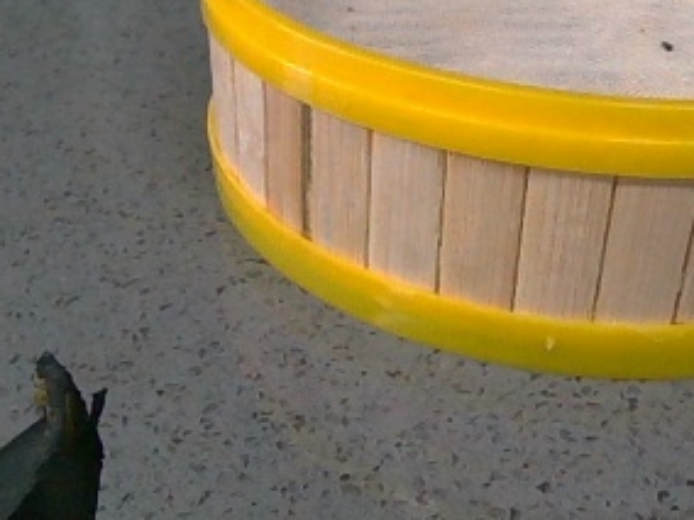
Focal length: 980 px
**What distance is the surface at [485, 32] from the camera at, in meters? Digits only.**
0.321

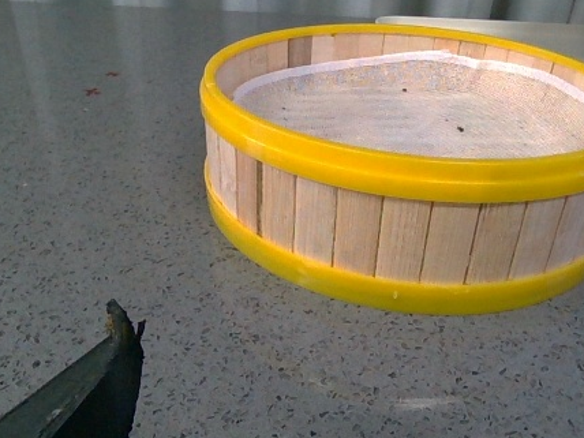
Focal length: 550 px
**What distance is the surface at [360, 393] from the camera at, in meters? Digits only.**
0.186

